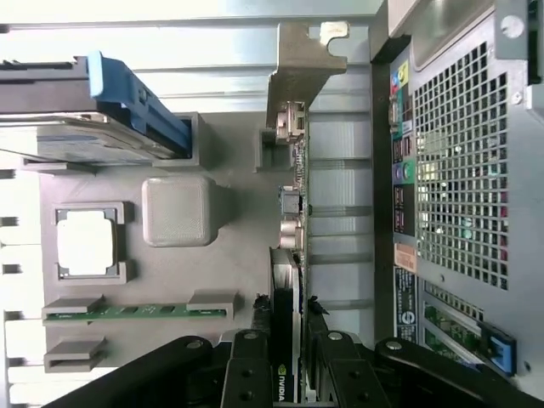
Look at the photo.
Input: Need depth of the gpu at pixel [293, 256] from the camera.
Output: 147 millimetres.
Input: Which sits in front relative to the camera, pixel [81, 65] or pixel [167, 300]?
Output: Pixel [81, 65].
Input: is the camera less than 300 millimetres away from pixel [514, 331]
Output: Yes.
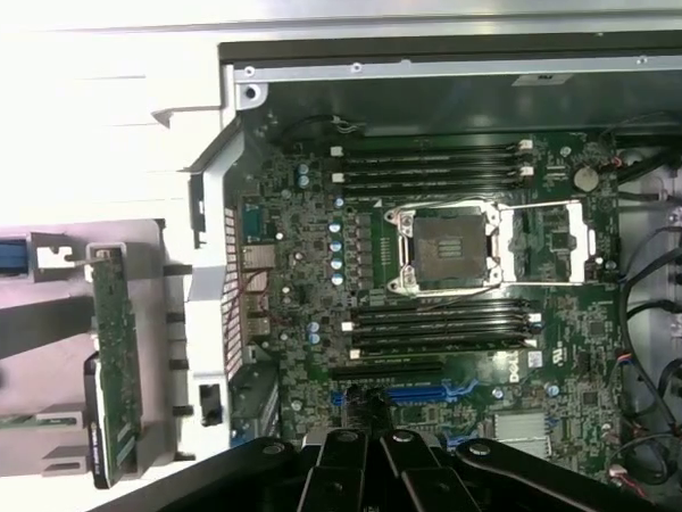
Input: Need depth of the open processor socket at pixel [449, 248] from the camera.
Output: 359 millimetres.
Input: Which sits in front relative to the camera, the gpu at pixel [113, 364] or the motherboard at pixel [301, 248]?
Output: The gpu.
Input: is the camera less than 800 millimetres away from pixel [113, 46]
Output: Yes.
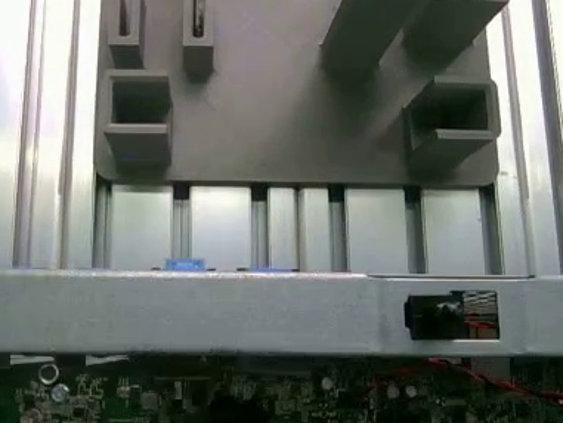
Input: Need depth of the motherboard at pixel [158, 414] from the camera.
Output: 251 millimetres.
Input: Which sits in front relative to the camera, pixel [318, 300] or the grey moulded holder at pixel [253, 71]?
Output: Pixel [318, 300].
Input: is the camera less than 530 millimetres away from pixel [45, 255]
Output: Yes.
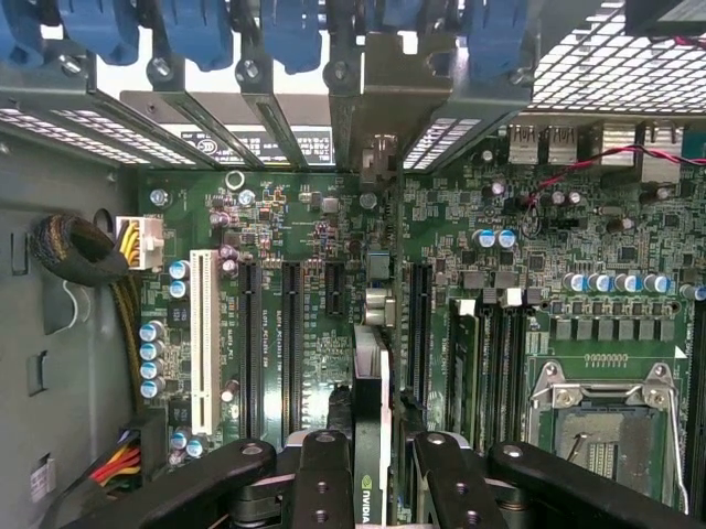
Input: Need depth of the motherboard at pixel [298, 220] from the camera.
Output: 210 millimetres.
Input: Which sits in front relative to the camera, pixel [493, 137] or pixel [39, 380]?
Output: Pixel [39, 380].
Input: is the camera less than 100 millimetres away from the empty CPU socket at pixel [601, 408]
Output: No.
